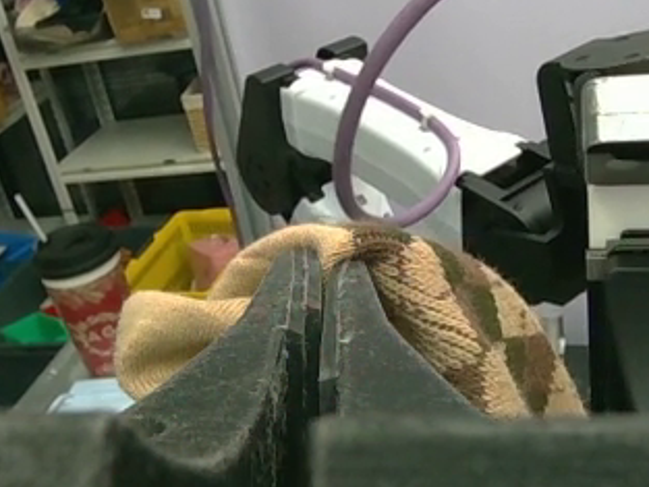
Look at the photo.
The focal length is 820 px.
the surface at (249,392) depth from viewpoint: 8.5 cm
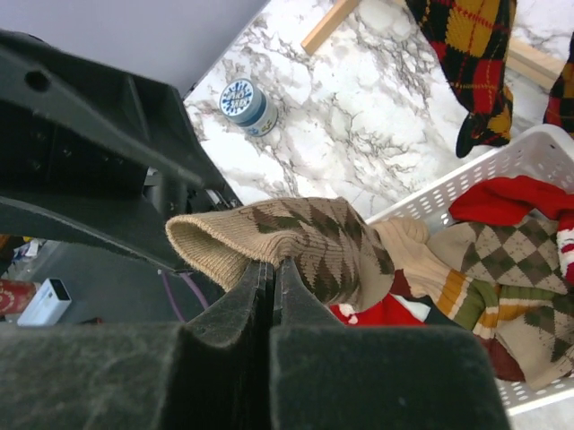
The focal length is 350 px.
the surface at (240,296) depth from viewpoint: 9.7 cm
